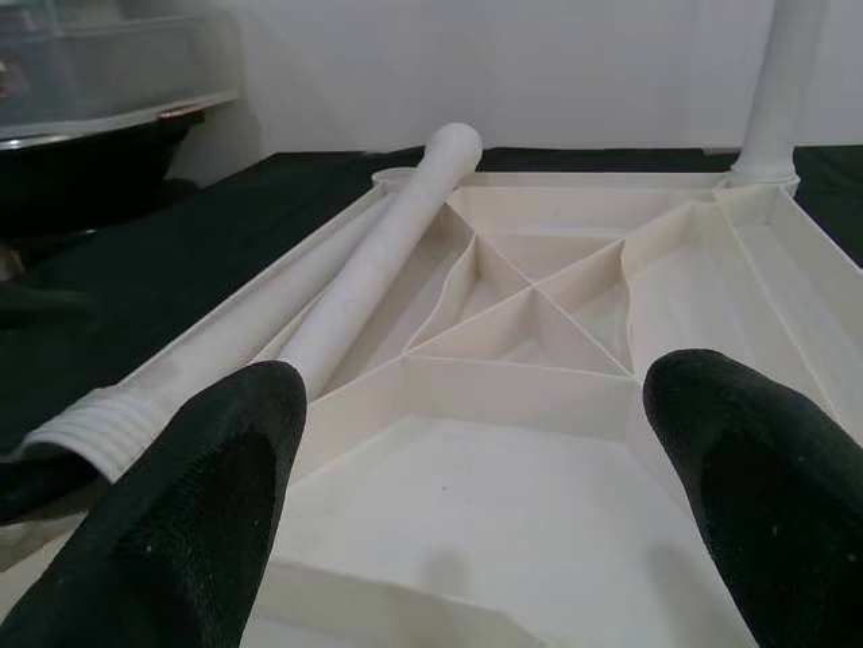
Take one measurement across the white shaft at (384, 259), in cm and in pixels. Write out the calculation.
Physical span ≈ 2.7 cm
Edge pixels: (361, 243), (400, 270)
Span in the image = √((400 - 361)² + (270 - 243)²) = 47 px
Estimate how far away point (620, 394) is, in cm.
21.1
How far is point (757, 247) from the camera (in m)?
0.35
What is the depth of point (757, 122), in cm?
39.3
